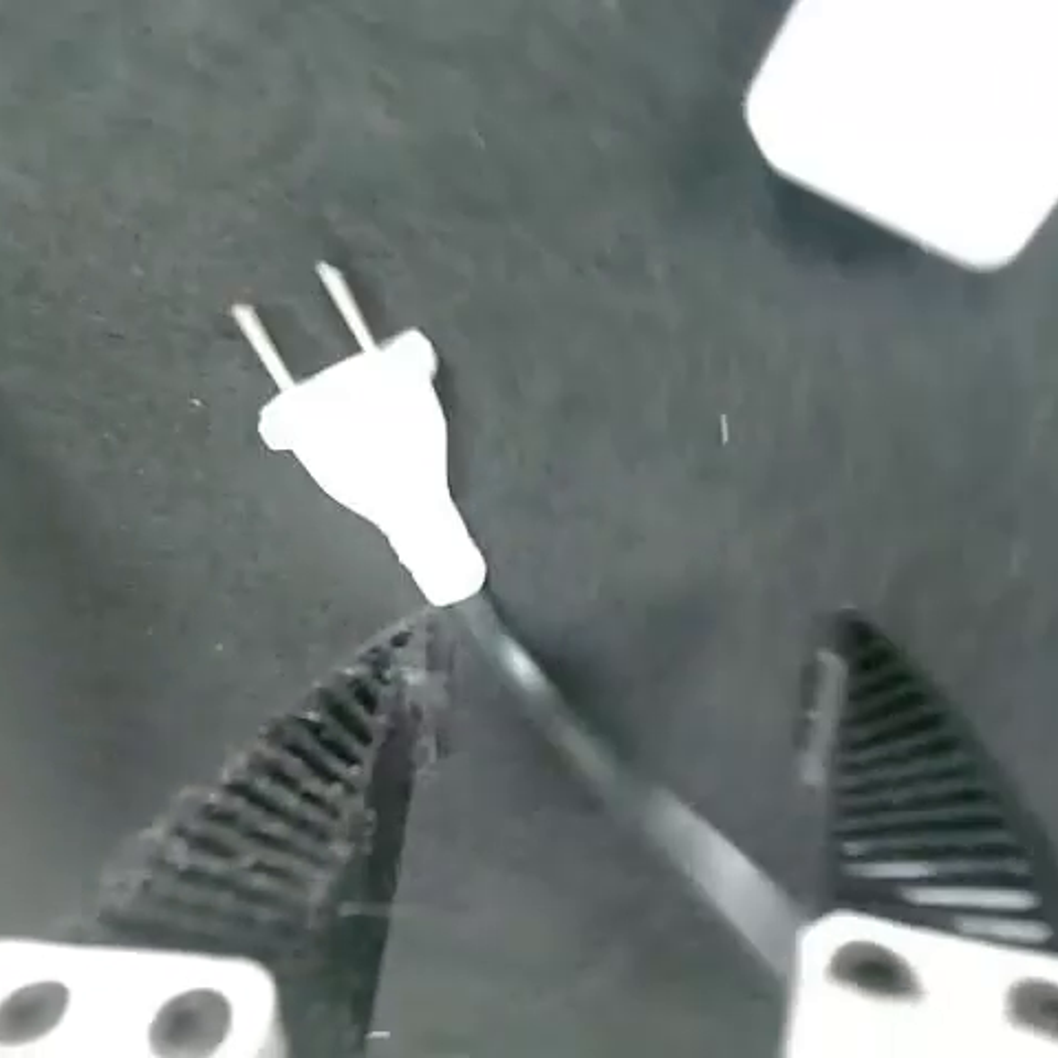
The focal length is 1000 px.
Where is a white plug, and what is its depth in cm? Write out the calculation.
Location: (360, 424)
Endpoints: (296, 455), (444, 420)
Span in pixels = √((444 − 296)² + (455 − 420)²) = 152 px
Physical span ≈ 2.4 cm
Depth = focal length × physical span ÷ span in pixels = 1000 × 2.4 ÷ 152 = 15.8 cm
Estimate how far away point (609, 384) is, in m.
0.143
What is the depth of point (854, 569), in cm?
15.2
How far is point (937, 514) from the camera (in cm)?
14.7
